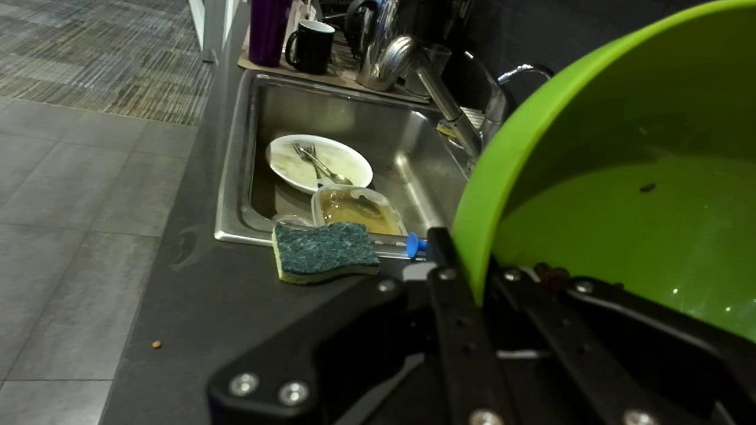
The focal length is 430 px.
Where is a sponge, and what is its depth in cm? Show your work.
Position in the image: (326, 251)
Edges: (275, 254), (374, 252)
Span in pixels = sqrt((374 - 275)^2 + (254 - 252)^2) = 99 px
Real span: about 10.8 cm
Distance = focal length * real span / span in pixels = 430 * 10.8 / 99 = 46.9 cm
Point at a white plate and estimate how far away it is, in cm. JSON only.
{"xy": [339, 157], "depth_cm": 92.3}
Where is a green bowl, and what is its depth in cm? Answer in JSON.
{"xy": [610, 190], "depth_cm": 21.0}
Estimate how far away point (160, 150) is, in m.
2.132
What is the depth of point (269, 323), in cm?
39.1
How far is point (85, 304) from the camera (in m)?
1.309
